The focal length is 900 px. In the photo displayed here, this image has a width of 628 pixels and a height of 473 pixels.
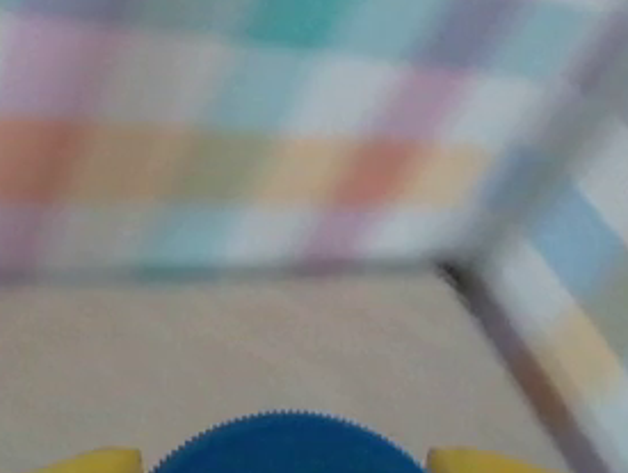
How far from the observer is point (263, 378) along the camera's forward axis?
2.644 ft

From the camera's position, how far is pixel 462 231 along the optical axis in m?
1.039

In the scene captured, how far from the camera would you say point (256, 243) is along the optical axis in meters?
0.884

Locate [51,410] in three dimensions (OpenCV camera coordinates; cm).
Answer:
(-20.0, 13.1, 68.7)

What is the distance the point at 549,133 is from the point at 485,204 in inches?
4.45

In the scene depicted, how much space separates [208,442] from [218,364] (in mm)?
729

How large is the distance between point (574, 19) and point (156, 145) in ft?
1.328

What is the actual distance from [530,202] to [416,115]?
0.223 meters

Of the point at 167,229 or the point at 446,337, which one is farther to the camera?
the point at 446,337

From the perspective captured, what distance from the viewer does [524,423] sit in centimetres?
91.7

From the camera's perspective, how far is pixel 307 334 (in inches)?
34.15

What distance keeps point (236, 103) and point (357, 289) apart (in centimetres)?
29.5

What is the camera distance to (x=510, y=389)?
945mm

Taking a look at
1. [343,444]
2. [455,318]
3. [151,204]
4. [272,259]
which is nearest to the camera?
[343,444]

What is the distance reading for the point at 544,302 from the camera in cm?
100.8

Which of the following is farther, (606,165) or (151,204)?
(606,165)

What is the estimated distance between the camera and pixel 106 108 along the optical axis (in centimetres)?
67.2

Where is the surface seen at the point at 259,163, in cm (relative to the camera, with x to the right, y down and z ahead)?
(-4.9, -6.6, 79.4)

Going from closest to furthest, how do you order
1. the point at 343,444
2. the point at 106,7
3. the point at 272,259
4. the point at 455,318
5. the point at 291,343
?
the point at 343,444, the point at 106,7, the point at 291,343, the point at 272,259, the point at 455,318

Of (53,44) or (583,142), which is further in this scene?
(583,142)

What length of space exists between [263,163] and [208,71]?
131mm

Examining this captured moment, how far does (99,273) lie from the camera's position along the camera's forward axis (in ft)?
2.682

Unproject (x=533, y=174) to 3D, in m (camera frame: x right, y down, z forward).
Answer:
(0.237, -0.068, 0.980)
